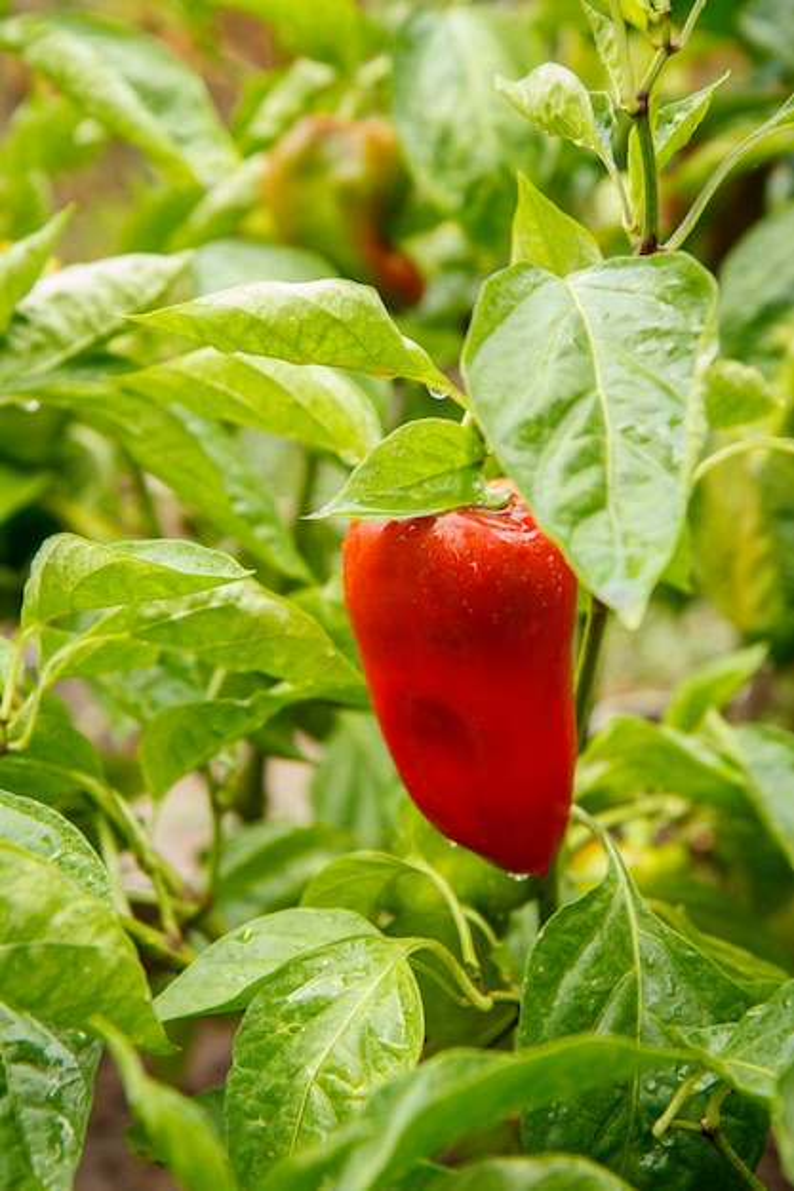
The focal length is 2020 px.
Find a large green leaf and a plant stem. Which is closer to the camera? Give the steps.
Large green leaf: pixel (598, 408), depth ≈ 52.1 cm
Plant stem: pixel (589, 663), depth ≈ 64.3 cm
Depths: 52.1 < 64.3
Closer to the camera: large green leaf
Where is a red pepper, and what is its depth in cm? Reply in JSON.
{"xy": [473, 672], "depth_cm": 59.2}
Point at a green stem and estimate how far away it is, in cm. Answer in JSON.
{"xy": [648, 181], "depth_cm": 56.6}
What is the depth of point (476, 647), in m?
0.586
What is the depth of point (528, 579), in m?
0.579
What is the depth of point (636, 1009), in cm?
61.1
